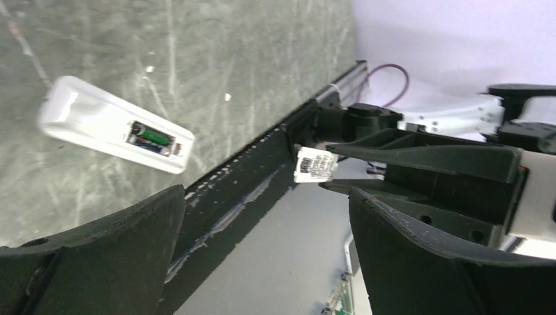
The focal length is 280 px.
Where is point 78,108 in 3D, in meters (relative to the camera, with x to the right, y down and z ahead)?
(-0.152, -0.039, 0.214)

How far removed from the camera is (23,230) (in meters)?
0.213

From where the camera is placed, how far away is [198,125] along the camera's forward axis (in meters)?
0.331

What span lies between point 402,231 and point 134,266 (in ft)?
0.295

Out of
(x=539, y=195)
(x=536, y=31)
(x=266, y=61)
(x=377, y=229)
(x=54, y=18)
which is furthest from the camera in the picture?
(x=536, y=31)

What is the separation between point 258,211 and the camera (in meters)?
0.435

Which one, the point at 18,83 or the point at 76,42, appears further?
the point at 76,42

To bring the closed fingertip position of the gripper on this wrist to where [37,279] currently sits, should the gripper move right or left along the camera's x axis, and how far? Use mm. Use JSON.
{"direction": "left", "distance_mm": 44}

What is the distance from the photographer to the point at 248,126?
0.400 meters

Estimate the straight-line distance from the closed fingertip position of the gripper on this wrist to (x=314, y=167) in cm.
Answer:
5.9

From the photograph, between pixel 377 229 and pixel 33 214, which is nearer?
pixel 377 229

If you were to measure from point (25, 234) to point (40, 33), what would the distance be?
15.2cm

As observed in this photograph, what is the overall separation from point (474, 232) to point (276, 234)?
0.336m

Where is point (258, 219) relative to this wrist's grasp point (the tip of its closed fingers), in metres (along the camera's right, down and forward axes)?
(-0.023, 0.075, 0.288)

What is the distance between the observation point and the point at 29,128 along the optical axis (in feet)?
0.683

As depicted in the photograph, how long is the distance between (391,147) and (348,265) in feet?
2.168

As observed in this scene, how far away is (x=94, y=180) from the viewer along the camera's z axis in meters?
0.248

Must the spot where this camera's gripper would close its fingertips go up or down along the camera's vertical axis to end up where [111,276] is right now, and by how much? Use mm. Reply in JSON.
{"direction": "down", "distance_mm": 18}

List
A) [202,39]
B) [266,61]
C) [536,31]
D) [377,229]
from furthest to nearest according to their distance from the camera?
[536,31] → [266,61] → [202,39] → [377,229]

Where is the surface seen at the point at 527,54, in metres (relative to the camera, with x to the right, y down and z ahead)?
(0.475, -0.199, 0.531)

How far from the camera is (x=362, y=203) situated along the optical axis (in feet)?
0.403

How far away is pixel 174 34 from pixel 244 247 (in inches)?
11.66

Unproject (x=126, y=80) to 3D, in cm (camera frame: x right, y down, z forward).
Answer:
(-13.9, -7.3, 26.0)

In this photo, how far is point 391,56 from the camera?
68.0 centimetres

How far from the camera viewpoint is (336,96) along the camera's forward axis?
0.599 meters

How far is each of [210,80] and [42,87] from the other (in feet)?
0.539

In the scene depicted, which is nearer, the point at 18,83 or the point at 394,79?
the point at 18,83
